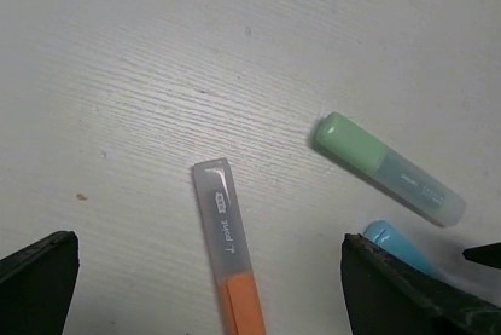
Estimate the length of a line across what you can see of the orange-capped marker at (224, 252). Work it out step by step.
Physical size: about 2.5 cm
Endpoints: (209, 256), (248, 248)
Apparent size = sqrt((248 - 209)^2 + (256 - 248)^2) = 40 px
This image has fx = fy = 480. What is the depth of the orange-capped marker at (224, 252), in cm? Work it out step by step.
Distance = focal length * physical size / apparent size = 480 * 2.5 / 40 = 30.0 cm
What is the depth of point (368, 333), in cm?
12.0
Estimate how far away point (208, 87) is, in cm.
30.9
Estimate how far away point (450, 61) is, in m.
0.343
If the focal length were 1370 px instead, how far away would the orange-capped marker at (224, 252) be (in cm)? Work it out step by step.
Distance = focal length * physical size / apparent size = 1370 * 2.5 / 40 = 85.6 cm
